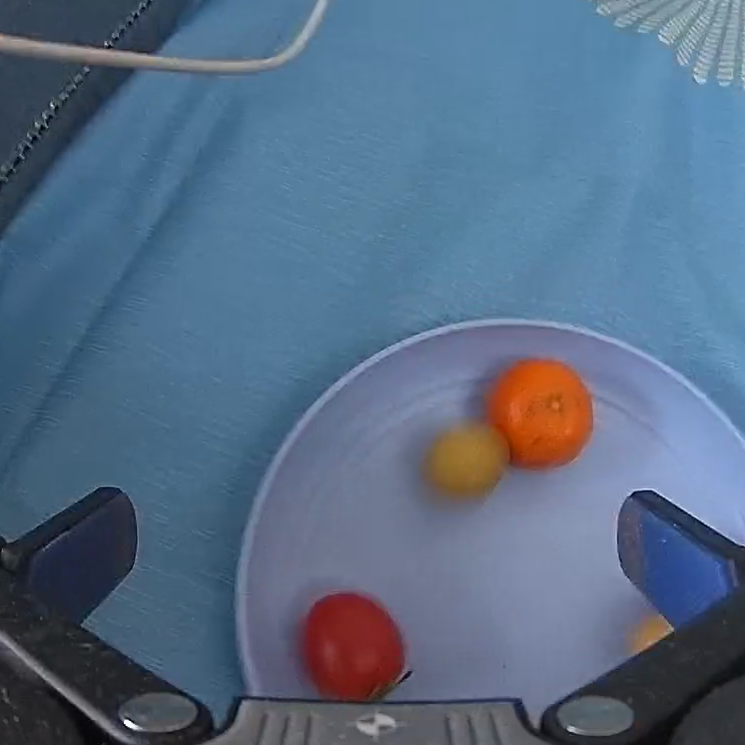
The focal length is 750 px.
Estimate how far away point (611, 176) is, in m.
0.331
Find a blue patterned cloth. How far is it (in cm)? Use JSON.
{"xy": [565, 102], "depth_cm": 35.6}
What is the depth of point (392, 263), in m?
0.294
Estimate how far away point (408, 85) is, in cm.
34.9
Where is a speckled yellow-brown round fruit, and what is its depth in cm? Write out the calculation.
Pixel: (465, 458)
Endpoints: (448, 496), (485, 423)
Size in pixels = sqrt((485 - 448)^2 + (496 - 423)^2) = 82 px
Actual size ≈ 2.7 cm
Distance from the camera = focal length * actual size / size in pixels = 750 * 2.7 / 82 = 24.7 cm
